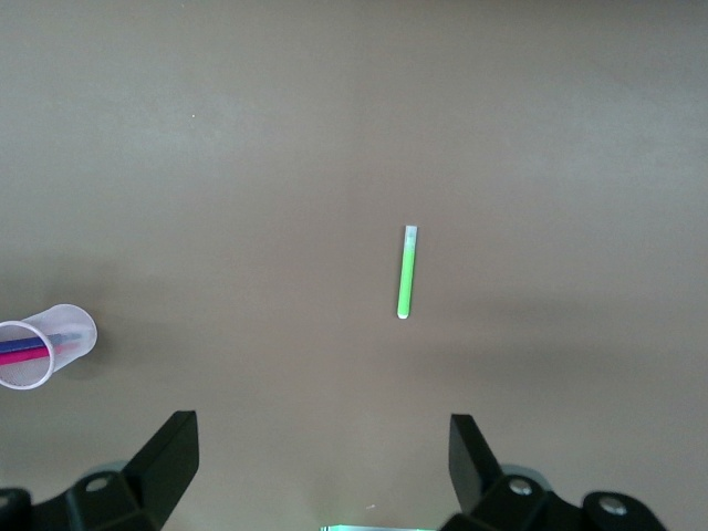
lateral gap from the gripper to the lime green pen near x=412, y=231 (centimeters; use signs: + is right): 9.0
forward gap from the gripper tips along the gripper's pointing direction to the lime green pen near x=412, y=231 (centimeters): 43.1
